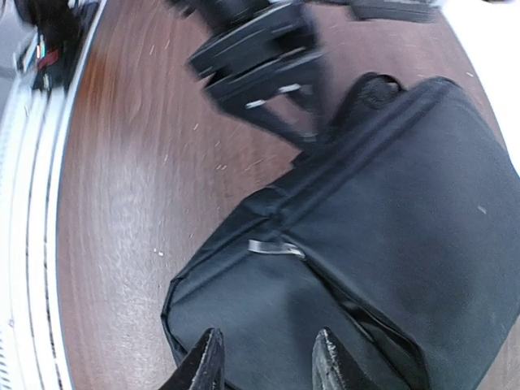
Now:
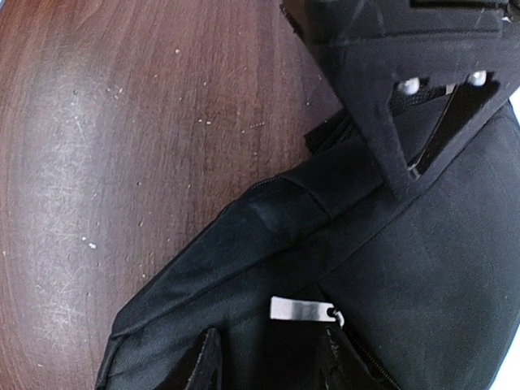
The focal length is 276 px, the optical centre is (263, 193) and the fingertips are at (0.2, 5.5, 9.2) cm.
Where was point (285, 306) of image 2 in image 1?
[258, 245]
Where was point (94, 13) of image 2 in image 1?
[138, 112]
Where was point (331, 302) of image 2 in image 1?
[290, 243]
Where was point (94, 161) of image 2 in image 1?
[157, 202]
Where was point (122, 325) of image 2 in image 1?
[177, 274]
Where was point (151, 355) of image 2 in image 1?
[194, 286]
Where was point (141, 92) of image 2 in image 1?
[179, 156]
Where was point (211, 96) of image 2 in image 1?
[223, 150]
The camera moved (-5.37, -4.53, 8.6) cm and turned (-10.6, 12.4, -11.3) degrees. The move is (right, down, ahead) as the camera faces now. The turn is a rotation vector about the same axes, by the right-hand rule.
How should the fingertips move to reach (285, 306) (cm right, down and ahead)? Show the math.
Same point in image 1: (258, 245)
Lens distortion: small
Corrected for the turn = (258, 245) rotated by (10.6, -12.4, 11.3) degrees = (193, 186)
Disparity in y = 186 - 306 = -120 px
Pixels from centre = 186 - 193 = -7 px
Depth = (focal length * move down - pixels from centre * move ahead) / disparity = (276 * (-4.53) - (-7) * 8.6) / (-120) = (-1250.28 - (-60.2)) / (-120) = -1190.08 / (-120) = 9.9 cm
Right of the camera ~ 0.8 cm
Down from the camera ~ 4.3 cm
Offset = (right, down, depth) - fingertips = (0.8, 4.3, 9.9) - (0.2, 5.5, 9.2) = (0.6, -1.2, 0.7) cm
Would closing now pinch that exact spot? maybe
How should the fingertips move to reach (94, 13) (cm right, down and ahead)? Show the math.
Same point in image 1: (138, 112)
Lens distortion: too large to triangulate
Depth ~ 14.9 cm
Right of the camera ~ -12.7 cm
Down from the camera ~ -13.5 cm
Offset = (right, down, depth) - fingertips = (-12.7, -13.5, 14.9) - (0.2, 5.5, 9.2) = (-12.9, -19.0, 5.7) cm
Would closing now pinch that exact spot? no
